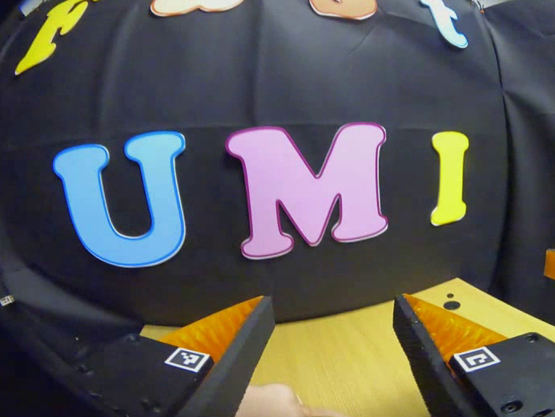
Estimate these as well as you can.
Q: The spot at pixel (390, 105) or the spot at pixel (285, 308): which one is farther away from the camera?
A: the spot at pixel (285, 308)
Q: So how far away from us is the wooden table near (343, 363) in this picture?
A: about 50.0 cm
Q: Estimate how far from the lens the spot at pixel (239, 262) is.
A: about 63.3 cm
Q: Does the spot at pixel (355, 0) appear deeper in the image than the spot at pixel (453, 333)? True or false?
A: true
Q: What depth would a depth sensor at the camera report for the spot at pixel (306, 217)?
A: about 60.9 cm
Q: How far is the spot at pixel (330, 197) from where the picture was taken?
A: about 60.2 cm
